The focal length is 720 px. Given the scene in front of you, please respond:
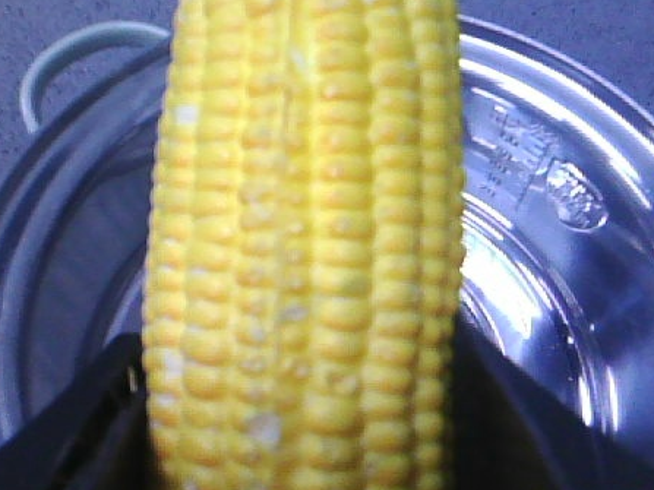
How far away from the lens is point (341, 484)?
9.2 cm

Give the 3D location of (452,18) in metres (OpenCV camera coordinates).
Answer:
(0.019, -0.034, 0.107)

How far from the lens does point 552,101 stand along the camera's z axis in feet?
0.865

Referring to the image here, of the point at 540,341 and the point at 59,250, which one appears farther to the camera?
the point at 540,341

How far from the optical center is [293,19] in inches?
3.73

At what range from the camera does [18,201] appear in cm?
22.6

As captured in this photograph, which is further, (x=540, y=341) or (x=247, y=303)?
(x=540, y=341)

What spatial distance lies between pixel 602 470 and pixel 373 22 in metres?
0.060

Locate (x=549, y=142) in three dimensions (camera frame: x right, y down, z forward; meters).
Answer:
(0.081, -0.038, 0.269)

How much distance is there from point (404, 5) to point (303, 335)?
4.8cm

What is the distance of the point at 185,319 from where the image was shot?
3.75 inches

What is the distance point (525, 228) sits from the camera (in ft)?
0.961

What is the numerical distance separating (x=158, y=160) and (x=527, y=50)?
19.7 cm

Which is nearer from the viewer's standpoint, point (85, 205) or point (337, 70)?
point (337, 70)

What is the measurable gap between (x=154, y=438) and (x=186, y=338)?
0.013 m

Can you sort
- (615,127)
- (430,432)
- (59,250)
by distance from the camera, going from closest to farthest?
(430,432)
(59,250)
(615,127)

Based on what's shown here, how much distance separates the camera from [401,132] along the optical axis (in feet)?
0.323

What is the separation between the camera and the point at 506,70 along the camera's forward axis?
0.267 m

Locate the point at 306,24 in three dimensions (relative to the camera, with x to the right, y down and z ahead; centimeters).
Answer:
(-0.3, -3.0, 9.5)

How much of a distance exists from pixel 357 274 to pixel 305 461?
2.4cm

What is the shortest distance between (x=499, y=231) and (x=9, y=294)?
188 mm

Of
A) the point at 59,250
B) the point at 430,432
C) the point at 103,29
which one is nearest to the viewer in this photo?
the point at 430,432

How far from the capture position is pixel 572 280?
27.9 cm
